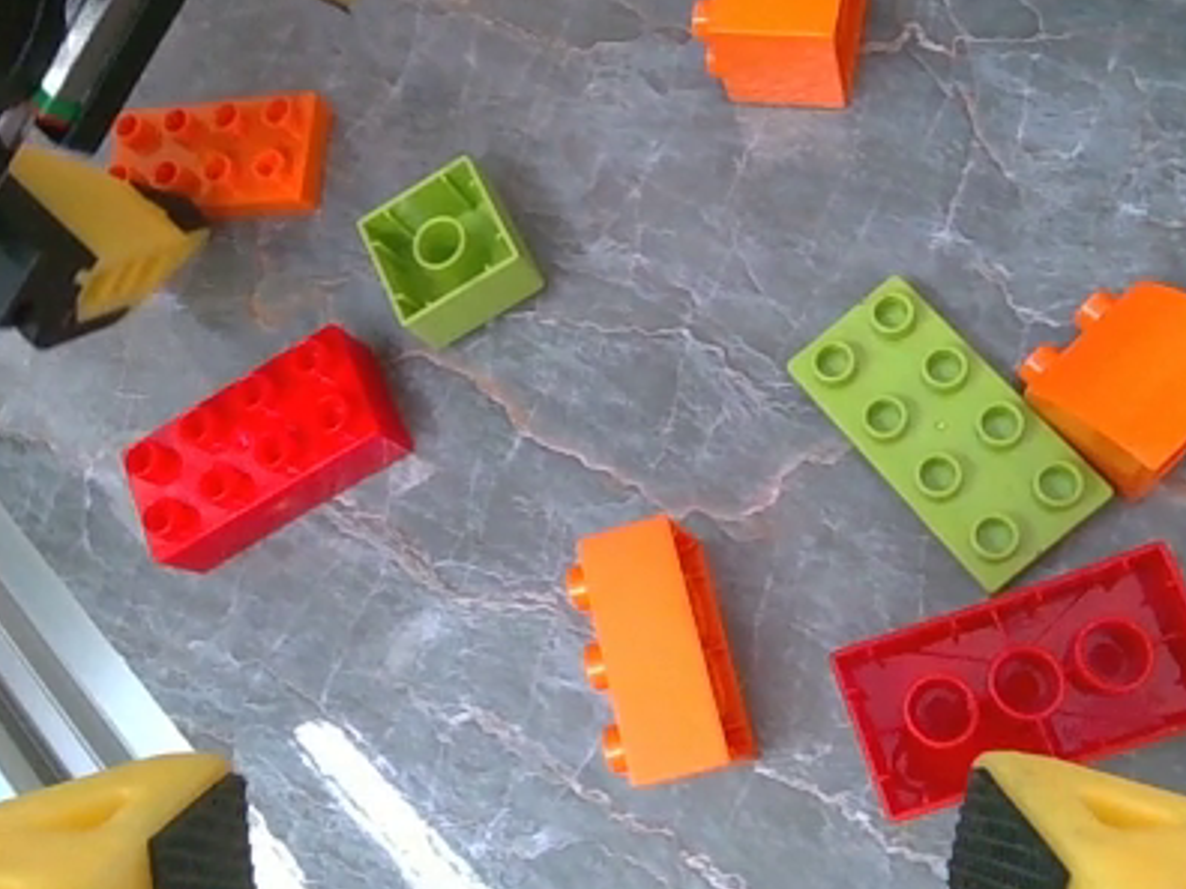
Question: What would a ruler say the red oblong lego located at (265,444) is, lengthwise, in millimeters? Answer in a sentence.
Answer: The longest side of the red oblong lego located at (265,444) is approximately 66 mm.

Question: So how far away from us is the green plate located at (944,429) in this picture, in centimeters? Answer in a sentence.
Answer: The distance from the camera to the green plate located at (944,429) is 23.8 cm.

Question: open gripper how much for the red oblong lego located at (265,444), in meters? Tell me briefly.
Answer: The red oblong lego located at (265,444) measures 0.035 m across.

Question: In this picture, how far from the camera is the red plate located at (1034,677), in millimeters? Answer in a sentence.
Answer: The camera is separated from the red plate located at (1034,677) by 211 mm.

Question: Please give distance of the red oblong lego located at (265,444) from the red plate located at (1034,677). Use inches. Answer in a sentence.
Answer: The Euclidean distance from the red oblong lego located at (265,444) to the red plate located at (1034,677) measures 6.8 in.

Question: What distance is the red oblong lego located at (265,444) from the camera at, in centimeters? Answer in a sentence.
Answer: The red oblong lego located at (265,444) is at a depth of 27.4 cm.

